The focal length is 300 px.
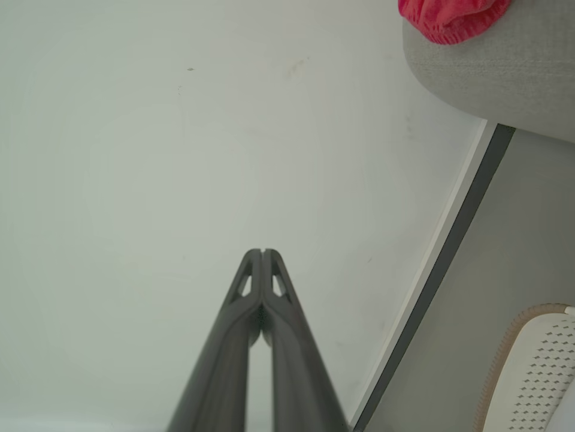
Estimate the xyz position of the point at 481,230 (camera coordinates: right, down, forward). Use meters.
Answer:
(0.402, 0.030, 0.628)

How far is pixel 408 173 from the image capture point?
57.8cm

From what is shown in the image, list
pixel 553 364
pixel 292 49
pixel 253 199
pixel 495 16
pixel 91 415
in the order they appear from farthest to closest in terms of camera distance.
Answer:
pixel 91 415 → pixel 253 199 → pixel 292 49 → pixel 553 364 → pixel 495 16

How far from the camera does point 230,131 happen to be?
51.3 cm

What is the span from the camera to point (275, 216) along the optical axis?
0.58m

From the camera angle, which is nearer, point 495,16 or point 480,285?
point 495,16

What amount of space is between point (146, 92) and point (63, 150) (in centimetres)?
18.8

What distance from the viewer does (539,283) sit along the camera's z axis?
493 millimetres

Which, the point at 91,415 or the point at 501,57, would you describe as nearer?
the point at 501,57

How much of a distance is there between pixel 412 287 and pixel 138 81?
0.69 meters

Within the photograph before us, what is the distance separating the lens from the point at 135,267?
59.8 cm

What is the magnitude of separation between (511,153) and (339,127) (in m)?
0.34

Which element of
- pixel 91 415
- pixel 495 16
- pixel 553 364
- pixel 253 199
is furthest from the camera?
pixel 91 415

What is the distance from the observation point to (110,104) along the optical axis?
475 mm

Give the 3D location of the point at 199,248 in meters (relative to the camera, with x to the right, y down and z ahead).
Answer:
(-0.185, 0.067, 0.595)

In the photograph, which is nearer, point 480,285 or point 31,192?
point 31,192

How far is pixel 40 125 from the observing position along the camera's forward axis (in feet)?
1.55

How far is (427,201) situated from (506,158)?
0.16 metres

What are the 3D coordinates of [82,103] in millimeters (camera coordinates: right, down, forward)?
(-340, -188, 469)

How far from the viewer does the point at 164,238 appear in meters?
0.58

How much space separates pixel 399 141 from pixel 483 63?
311 mm

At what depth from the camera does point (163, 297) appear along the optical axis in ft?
2.09

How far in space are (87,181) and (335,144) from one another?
45.9 cm
